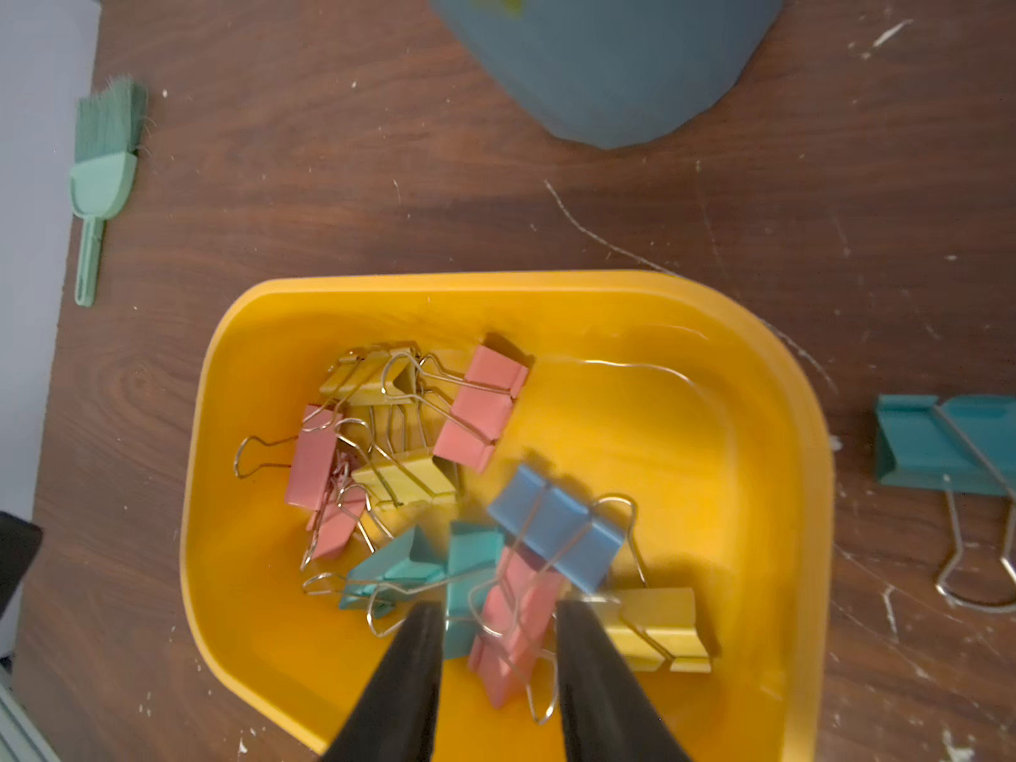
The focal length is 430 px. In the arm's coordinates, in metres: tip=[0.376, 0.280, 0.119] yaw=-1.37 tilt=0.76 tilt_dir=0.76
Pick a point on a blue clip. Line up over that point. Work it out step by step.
Blue clip: pixel (564, 517)
Going straight down, the gripper lands at: (579, 555)
Gap right in the picture: about -0.006 m
Gap up in the picture: about 0.014 m
Picture right, in the arm's axes = (cos(yaw), sin(yaw)) = (cos(-1.37), sin(-1.37)) = (0.199, -0.980)
Picture up, in the arm's axes = (-sin(yaw), cos(yaw)) = (0.980, 0.199)
Move = gap right * picture right + gap up * picture up = -0.006 * (0.199, -0.980) + 0.014 * (0.980, 0.199) = (0.013, 0.009) m
New position = tip + move = (0.376, 0.280) + (0.013, 0.009) = (0.389, 0.289) m
Length of the move = sqrt(0.013^2 + 0.009^2) = 0.016 m
Lined up to begin with (within 0.02 m)? 0.016 < 0.02, so yes
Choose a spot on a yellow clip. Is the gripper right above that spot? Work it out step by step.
Yellow clip: pixel (648, 623)
Going straight down, the gripper lands at: (579, 555)
Gap right in the picture: about 0.026 m
Gap up in the picture: about -0.019 m
Picture right, in the arm's axes = (cos(yaw), sin(yaw)) = (cos(-1.37), sin(-1.37)) = (0.199, -0.980)
Picture up, in the arm's axes = (-sin(yaw), cos(yaw)) = (0.980, 0.199)
Move = gap right * picture right + gap up * picture up = 0.026 * (0.199, -0.980) + (-0.019) * (0.980, 0.199) = (-0.013, -0.029) m
New position = tip + move = (0.376, 0.280) + (-0.013, -0.029) = (0.363, 0.251) m
Length of the move = sqrt((-0.013)^2 + (-0.029)^2) = 0.032 m
Lined up (within 0.02 m)? 0.032 >= 0.02, so no
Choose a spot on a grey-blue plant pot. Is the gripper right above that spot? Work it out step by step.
Grey-blue plant pot: pixel (614, 70)
Going straight down, the gripper lands at: (579, 555)
Gap right in the picture: about 0.030 m
Gap up in the picture: about 0.141 m
Picture right, in the arm's axes = (cos(yaw), sin(yaw)) = (cos(-1.37), sin(-1.37)) = (0.199, -0.980)
Picture up, in the arm's axes = (-sin(yaw), cos(yaw)) = (0.980, 0.199)
Move = gap right * picture right + gap up * picture up = 0.030 * (0.199, -0.980) + 0.141 * (0.980, 0.199) = (0.144, -0.001) m
New position = tip + move = (0.376, 0.280) + (0.144, -0.001) = (0.520, 0.279) m
Length of the move = sqrt(0.144^2 + (-0.001)^2) = 0.144 m
Lined up (within 0.02 m)? 0.144 >= 0.02, so no
